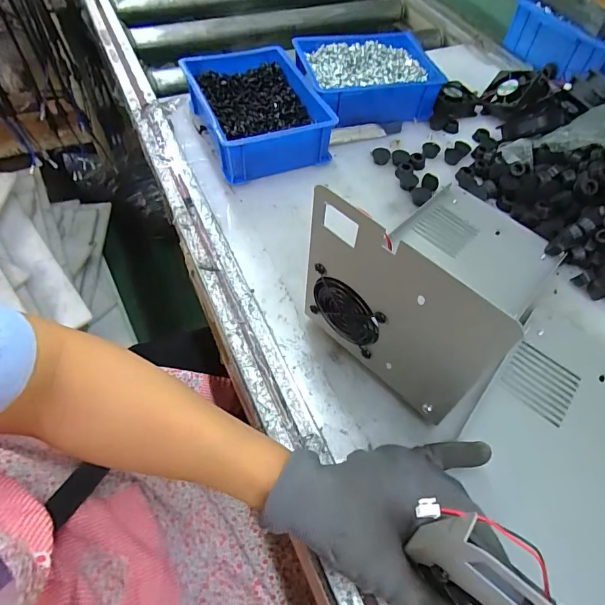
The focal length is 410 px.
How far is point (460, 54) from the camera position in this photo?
2.396ft

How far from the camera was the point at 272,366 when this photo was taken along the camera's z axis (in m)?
0.382

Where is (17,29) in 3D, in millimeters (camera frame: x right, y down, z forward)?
(-629, -610, 932)

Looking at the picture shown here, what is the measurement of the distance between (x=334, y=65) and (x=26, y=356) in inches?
20.93

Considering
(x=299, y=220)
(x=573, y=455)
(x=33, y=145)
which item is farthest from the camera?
(x=33, y=145)

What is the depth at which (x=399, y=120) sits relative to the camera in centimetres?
59.3

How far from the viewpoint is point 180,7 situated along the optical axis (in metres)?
0.837

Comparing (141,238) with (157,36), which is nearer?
(157,36)

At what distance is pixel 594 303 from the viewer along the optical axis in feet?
1.393

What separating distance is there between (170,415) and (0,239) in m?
0.927

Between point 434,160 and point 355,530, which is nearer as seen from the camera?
point 355,530

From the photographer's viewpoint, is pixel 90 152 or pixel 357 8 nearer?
pixel 357 8

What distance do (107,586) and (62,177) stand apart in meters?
1.219

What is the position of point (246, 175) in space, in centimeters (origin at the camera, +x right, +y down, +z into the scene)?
(-6.9, -15.9, 51.3)

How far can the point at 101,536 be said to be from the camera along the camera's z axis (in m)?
0.368

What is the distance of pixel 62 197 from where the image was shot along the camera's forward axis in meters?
1.291

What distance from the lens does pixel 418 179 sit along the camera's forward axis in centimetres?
50.9

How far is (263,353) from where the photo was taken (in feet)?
1.275

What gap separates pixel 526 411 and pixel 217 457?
25.9 centimetres

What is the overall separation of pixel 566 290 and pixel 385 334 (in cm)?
25.9

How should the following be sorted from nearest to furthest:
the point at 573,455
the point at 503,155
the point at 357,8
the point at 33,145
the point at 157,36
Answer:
the point at 573,455 < the point at 503,155 < the point at 157,36 < the point at 357,8 < the point at 33,145

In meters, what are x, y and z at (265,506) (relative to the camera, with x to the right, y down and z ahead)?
(-0.022, 0.126, 0.269)

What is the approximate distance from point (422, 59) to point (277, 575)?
2.267ft
